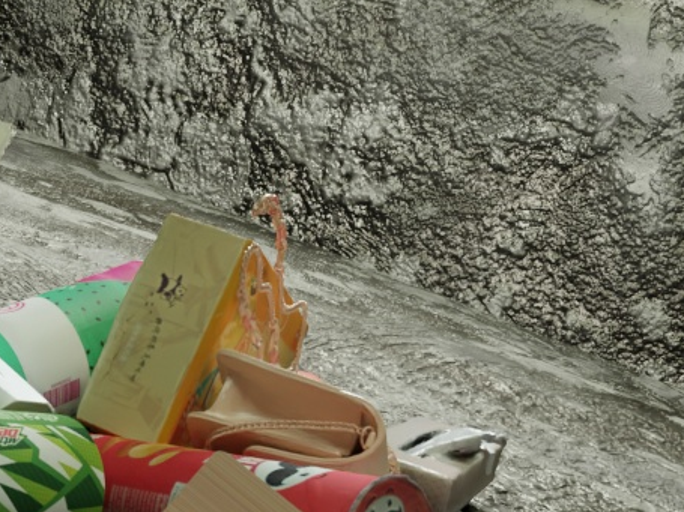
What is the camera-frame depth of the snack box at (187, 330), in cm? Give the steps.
Edges: (266, 196), (164, 442)
True size across the line of sight ~ 17.8 cm
Size in the image = sqrt((266 - 164)**2 + (442 - 196)**2) = 266 px
Focal length ~ 1380 px
Distance from the camera = focal length * true size / size in the image = 1380 * 17.8 / 266 = 92.3 cm
